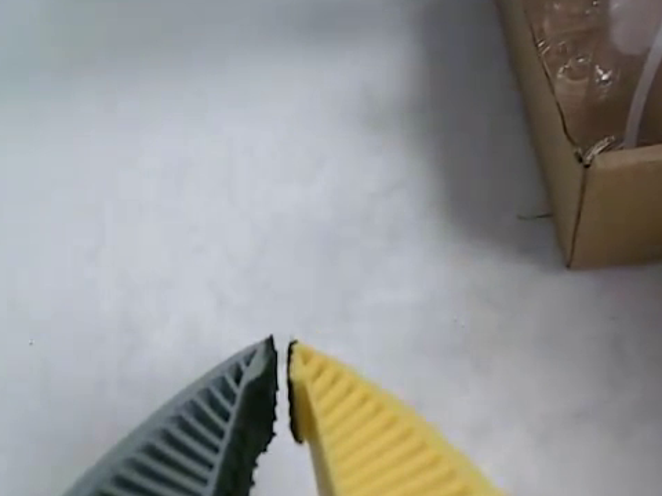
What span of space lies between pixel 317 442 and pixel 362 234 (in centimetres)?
10.9

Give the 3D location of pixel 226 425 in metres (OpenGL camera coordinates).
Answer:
(-0.017, -0.030, -0.104)

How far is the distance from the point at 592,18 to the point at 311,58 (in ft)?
0.342

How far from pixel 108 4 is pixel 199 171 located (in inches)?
4.90

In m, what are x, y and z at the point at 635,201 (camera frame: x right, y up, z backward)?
(0.075, 0.011, -0.156)

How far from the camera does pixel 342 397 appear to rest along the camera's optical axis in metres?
0.114

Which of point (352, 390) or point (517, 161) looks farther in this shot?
point (517, 161)

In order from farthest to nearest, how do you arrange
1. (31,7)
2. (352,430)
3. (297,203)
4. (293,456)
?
1. (31,7)
2. (297,203)
3. (293,456)
4. (352,430)

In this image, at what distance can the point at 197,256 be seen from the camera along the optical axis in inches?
8.55

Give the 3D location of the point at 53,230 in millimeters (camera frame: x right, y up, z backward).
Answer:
(-107, 7, -238)

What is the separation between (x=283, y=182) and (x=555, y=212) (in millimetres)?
93

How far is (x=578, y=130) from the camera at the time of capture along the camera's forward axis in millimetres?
204

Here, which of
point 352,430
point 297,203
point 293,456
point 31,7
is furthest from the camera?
point 31,7

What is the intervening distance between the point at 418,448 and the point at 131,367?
12.9cm

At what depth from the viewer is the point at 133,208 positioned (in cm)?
23.5

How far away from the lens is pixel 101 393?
0.654ft

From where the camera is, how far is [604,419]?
0.535ft

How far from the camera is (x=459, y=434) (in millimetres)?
169

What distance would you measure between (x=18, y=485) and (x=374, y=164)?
154mm

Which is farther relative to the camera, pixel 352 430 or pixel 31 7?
pixel 31 7

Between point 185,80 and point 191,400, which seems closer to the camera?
point 191,400

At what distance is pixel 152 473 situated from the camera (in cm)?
9.2

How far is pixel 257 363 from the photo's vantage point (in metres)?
0.123
